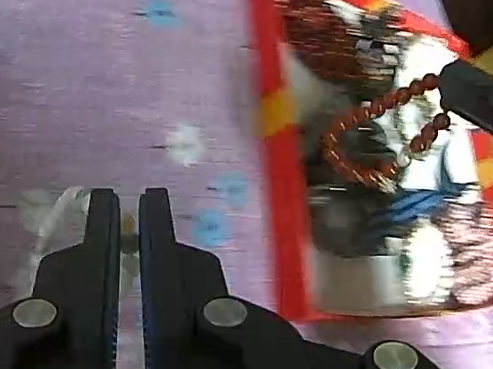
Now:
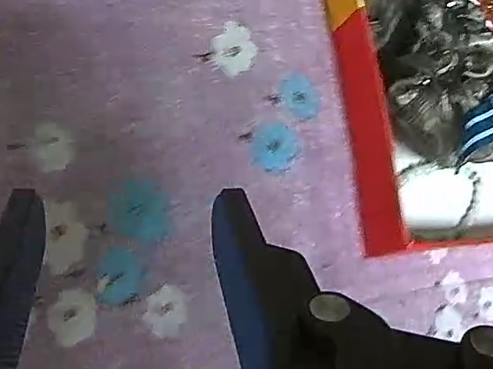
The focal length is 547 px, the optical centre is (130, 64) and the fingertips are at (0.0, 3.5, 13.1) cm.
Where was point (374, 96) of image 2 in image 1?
[294, 195]
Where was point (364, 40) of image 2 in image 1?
[291, 148]
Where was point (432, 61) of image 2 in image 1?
[344, 171]
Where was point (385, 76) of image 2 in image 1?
[305, 180]
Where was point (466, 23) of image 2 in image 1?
[375, 142]
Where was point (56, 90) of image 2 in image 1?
[42, 163]
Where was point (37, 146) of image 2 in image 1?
[24, 208]
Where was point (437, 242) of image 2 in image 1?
[335, 316]
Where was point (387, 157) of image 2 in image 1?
[299, 245]
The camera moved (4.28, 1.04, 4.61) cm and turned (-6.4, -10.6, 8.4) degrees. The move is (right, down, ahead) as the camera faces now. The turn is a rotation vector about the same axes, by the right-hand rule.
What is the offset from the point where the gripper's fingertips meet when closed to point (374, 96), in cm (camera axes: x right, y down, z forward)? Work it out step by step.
Same point in image 1: (294, 195)
Lens distortion: too large to triangulate
Depth by eye ≈ 23.0 cm
Right of the camera ≈ 11.1 cm
Down from the camera ≈ 1.4 cm
From the fingertips = (right, down, depth) − fingertips = (11.1, 1.4, 23.0) − (0.0, 3.5, 13.1) = (11.1, -2.1, 9.9) cm
Between the fingers? no
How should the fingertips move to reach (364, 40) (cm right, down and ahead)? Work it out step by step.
Same point in image 1: (291, 148)
Lens distortion: too large to triangulate
Depth by eye ≈ 24.1 cm
Right of the camera ≈ 11.1 cm
Down from the camera ≈ -1.1 cm
From the fingertips = (right, down, depth) − fingertips = (11.1, -1.1, 24.1) − (0.0, 3.5, 13.1) = (11.1, -4.6, 11.0) cm
Between the fingers? no
